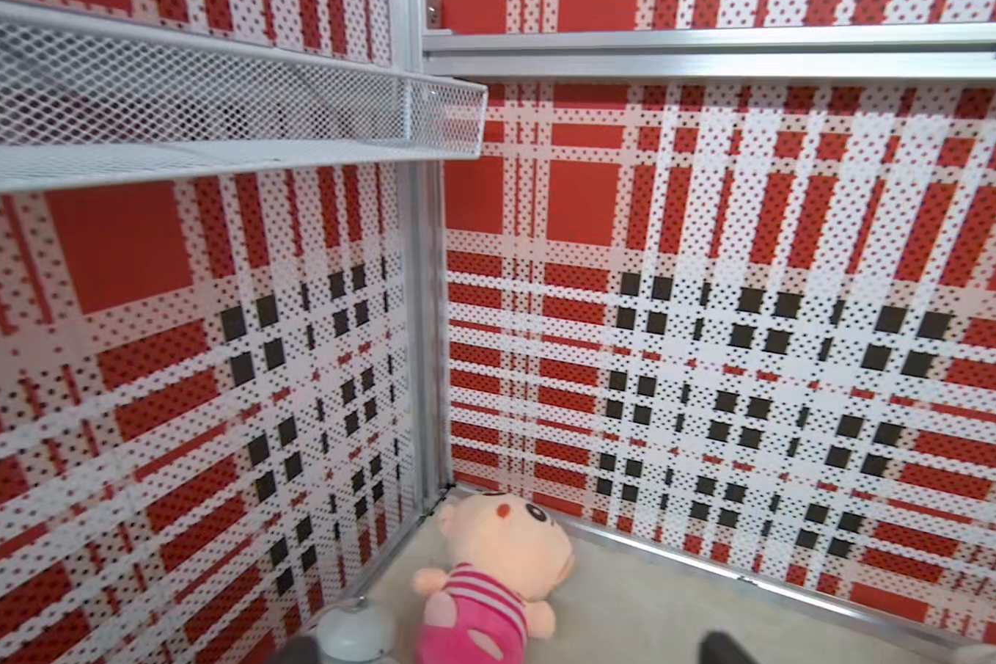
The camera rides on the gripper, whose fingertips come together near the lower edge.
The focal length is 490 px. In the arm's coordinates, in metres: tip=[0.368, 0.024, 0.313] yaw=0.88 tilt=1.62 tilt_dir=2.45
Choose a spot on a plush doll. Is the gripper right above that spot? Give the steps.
Plush doll: at (480, 616)
Going straight down, the gripper lands: below the picture
Gap right in the picture ≈ -0.008 m
Gap up in the picture ≈ 0.215 m
Picture right, in the arm's axes = (cos(yaw), sin(yaw)) = (cos(0.88), sin(0.88)) = (0.637, 0.771)
Picture up, in the arm's axes = (-sin(yaw), cos(yaw)) = (-0.771, 0.637)
Move = gap right × picture right + gap up × picture up = -0.008 × (0.637, 0.771) + 0.215 × (-0.771, 0.637) = (-0.171, 0.131) m
New position = tip + move = (0.368, 0.024) + (-0.171, 0.131) = (0.197, 0.155) m
Distance to move = √((-0.171)² + 0.131²) = 0.215 m
Lined up (within 0.02 m)? 0.215 ≥ 0.02, so no
